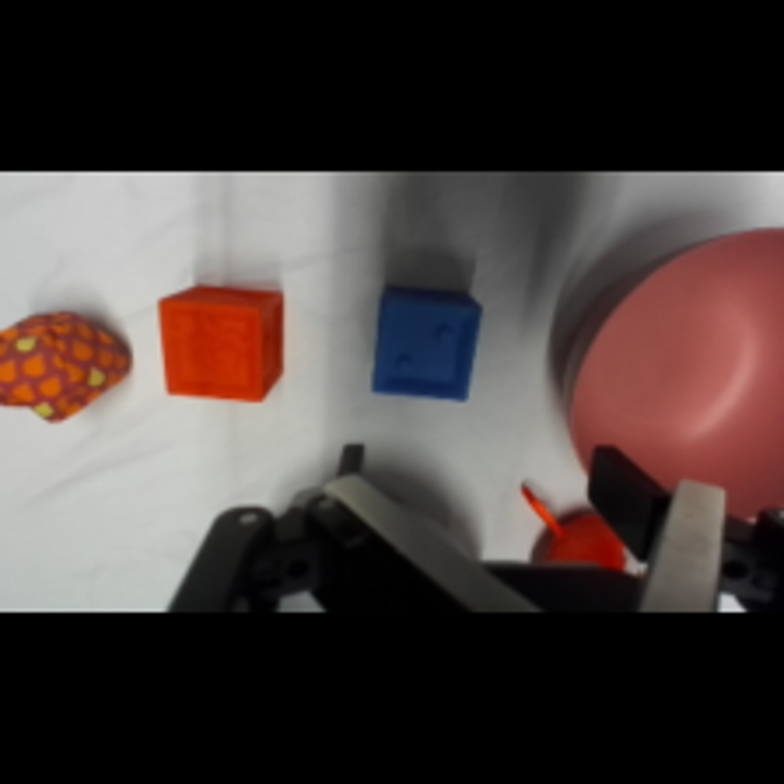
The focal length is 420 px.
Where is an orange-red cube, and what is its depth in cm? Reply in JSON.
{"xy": [222, 341], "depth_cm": 23.9}
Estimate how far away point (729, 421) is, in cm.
29.7
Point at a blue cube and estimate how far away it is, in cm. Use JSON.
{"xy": [428, 341], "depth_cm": 23.9}
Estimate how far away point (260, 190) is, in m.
0.257
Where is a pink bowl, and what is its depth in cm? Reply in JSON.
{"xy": [691, 358], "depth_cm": 28.7}
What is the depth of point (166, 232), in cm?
26.5
